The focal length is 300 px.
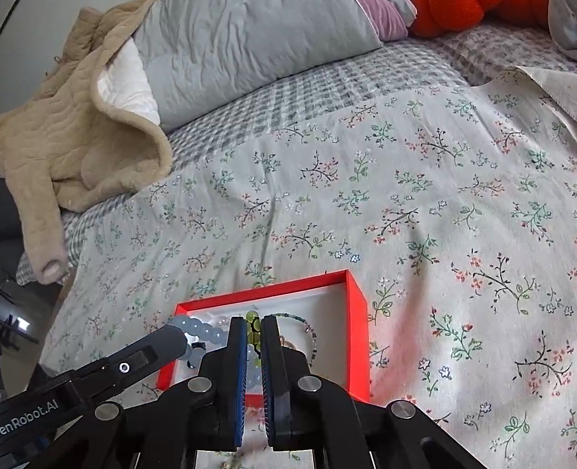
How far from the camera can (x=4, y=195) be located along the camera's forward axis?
31.13 inches

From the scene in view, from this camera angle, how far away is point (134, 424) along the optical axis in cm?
6.1

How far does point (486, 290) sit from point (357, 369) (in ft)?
0.430

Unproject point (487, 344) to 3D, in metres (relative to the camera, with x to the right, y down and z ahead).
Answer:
(0.156, 0.081, 0.185)

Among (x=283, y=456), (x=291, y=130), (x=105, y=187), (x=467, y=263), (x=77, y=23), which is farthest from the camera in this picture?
(x=77, y=23)

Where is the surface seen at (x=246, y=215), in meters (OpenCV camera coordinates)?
(-0.060, -0.028, 0.433)

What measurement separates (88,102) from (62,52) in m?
0.451

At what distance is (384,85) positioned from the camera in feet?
1.400

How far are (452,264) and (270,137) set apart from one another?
32.6 cm

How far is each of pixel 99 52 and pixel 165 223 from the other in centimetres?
74.3

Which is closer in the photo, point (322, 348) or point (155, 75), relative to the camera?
point (322, 348)

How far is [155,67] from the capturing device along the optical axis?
0.657m

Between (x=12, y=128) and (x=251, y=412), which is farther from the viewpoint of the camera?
(x=12, y=128)

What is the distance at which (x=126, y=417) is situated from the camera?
6.2 centimetres

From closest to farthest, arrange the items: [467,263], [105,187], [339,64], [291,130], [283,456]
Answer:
[283,456]
[467,263]
[291,130]
[339,64]
[105,187]

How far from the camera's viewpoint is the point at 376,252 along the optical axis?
11.14 inches

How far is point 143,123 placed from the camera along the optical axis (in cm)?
52.4

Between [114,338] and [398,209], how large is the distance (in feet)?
1.368

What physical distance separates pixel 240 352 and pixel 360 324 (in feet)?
0.473

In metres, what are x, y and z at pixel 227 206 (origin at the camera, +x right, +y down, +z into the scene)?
(-0.093, -0.043, 0.455)

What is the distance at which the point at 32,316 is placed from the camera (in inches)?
66.97

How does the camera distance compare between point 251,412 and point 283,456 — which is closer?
point 283,456

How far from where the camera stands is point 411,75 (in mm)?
421
